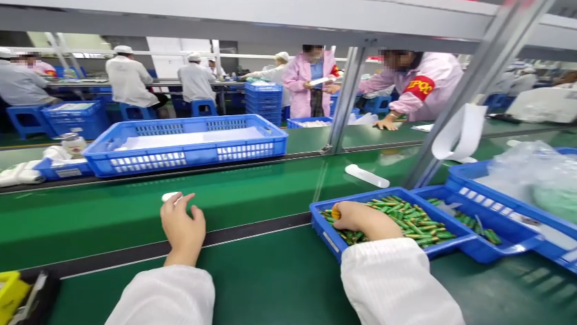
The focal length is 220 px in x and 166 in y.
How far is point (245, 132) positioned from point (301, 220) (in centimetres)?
72.0

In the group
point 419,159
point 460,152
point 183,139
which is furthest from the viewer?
point 183,139

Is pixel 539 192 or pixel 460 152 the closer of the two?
pixel 460 152

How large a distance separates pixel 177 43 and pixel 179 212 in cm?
516.6

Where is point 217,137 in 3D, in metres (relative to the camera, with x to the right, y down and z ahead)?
(-0.341, -0.159, 1.008)

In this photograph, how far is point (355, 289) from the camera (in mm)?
257

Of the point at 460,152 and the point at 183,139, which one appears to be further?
the point at 183,139

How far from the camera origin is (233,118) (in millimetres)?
1025

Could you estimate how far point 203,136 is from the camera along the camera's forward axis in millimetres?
976

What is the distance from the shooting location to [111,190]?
24.61 inches

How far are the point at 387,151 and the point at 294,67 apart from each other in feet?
3.784

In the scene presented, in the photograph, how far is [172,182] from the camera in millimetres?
690

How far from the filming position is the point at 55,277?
1.055 feet

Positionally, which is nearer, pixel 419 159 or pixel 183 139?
pixel 419 159

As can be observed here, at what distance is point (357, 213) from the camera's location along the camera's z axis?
0.329 metres

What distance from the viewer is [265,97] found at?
121.54 inches

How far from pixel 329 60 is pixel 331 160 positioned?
1457 mm

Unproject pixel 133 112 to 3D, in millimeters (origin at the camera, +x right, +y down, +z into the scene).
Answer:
(-2450, -1047, 3233)

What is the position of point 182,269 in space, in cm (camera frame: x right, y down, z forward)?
(-14.9, 20.0, 29.2)

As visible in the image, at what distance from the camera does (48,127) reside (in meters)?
2.516

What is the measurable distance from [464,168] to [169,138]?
3.458ft

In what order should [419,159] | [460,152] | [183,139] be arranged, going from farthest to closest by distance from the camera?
[183,139], [419,159], [460,152]

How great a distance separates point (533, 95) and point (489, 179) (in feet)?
6.609
